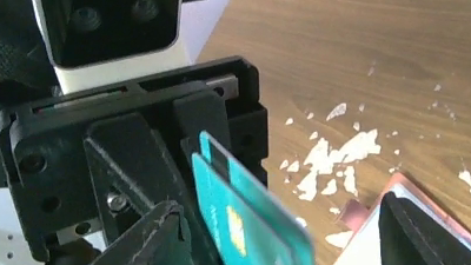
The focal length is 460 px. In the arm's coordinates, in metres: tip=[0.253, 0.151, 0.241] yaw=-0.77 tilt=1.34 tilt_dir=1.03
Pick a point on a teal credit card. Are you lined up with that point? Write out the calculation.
Teal credit card: at (264, 236)
Spot straight below the gripper: (285, 223)
Offset right in the image ≈ -0.006 m
Offset up in the image ≈ -0.001 m
Image right, in the arm's axes = (cos(yaw), sin(yaw)) = (cos(-0.77), sin(-0.77)) = (0.718, -0.696)
Image up, in the arm's axes = (-sin(yaw), cos(yaw)) = (0.696, 0.718)
Move = offset right · image right + offset up · image up = -0.006 · (0.718, -0.696) + (-0.001) · (0.696, 0.718) = (-0.005, 0.003) m
New position = tip + move = (0.253, 0.151) + (-0.005, 0.003) = (0.248, 0.154) m
Length of the move = √((-0.005)² + 0.003²) = 0.006 m
Lined up (within 0.02 m)? 0.006 < 0.02, so yes
